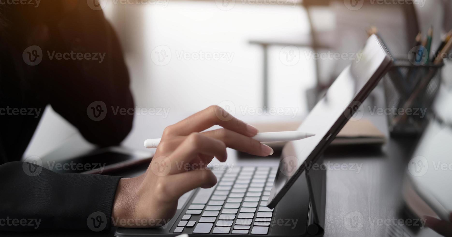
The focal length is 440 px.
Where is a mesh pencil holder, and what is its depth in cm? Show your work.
Location: (410, 96)
Edges: (400, 135), (418, 66)
Span in pixels = sqrt((418 - 400)^2 + (135 - 66)^2) = 71 px
Actual span: about 10.7 cm
Depth = focal length * actual span / span in pixels = 440 * 10.7 / 71 = 66.3 cm
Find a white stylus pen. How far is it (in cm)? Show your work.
Location: (258, 137)
Edges: (144, 143), (313, 135)
Span in pixels = sqrt((313 - 144)^2 + (143 - 135)^2) = 169 px
Actual span: about 15.3 cm
Depth = focal length * actual span / span in pixels = 440 * 15.3 / 169 = 39.8 cm
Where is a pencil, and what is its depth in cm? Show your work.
Location: (429, 42)
Edges: (427, 61), (431, 26)
Span in pixels = sqrt((431 - 427)^2 + (61 - 26)^2) = 35 px
Actual span: about 5.2 cm
Depth = focal length * actual span / span in pixels = 440 * 5.2 / 35 = 65.4 cm
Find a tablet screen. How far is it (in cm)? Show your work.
Location: (331, 114)
Edges: (267, 205), (381, 46)
Span in pixels = sqrt((381 - 267)^2 + (205 - 46)^2) = 196 px
Actual span: about 17.1 cm
Depth = focal length * actual span / span in pixels = 440 * 17.1 / 196 = 38.4 cm
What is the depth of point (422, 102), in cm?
65.2
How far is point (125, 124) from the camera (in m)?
0.787
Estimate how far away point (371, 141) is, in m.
0.631
